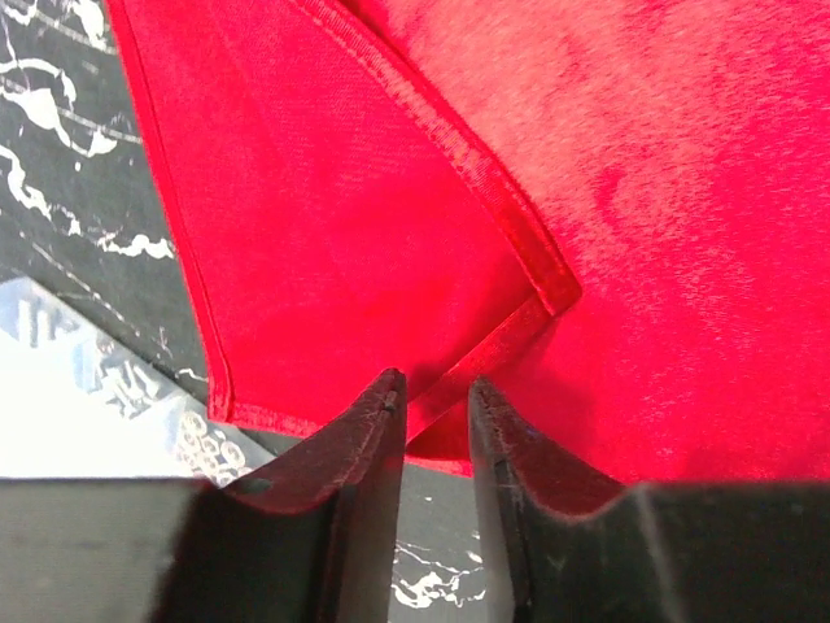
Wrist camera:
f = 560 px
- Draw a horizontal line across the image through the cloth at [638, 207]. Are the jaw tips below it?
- yes
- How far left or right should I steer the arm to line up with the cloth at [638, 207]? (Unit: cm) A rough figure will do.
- right: 5 cm
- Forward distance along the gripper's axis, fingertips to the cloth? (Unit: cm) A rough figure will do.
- approximately 2 cm
